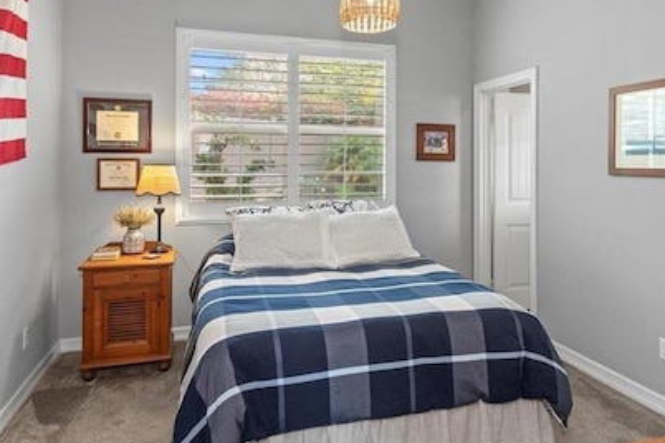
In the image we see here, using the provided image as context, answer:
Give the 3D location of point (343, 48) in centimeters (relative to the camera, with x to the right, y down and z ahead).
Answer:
(9, -148, 409)

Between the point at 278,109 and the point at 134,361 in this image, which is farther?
the point at 278,109

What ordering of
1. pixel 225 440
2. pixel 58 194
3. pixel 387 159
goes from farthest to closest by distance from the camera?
pixel 387 159 → pixel 58 194 → pixel 225 440

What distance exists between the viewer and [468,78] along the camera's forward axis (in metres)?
4.45

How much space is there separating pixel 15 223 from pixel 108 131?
1.08m

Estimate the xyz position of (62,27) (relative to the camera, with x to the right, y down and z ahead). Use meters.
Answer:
(-1.94, -1.40, 3.47)

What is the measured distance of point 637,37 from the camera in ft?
9.15

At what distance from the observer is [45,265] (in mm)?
3384

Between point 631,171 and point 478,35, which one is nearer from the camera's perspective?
point 631,171

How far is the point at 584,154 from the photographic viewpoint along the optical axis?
3.26m

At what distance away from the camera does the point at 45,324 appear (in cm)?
341

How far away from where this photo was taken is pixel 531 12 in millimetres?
3645

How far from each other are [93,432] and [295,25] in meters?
3.12

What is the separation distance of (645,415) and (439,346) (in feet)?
4.87

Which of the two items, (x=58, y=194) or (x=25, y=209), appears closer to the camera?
(x=25, y=209)

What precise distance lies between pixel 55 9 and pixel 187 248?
193cm

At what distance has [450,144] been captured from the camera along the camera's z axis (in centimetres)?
444

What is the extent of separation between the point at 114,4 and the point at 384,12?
7.65 feet

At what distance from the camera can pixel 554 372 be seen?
225 cm

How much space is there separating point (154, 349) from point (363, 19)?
2413 millimetres

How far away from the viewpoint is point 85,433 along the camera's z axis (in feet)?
8.62

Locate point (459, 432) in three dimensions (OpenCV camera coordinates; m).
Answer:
(0.54, 0.88, 2.20)

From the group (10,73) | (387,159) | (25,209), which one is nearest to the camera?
(10,73)
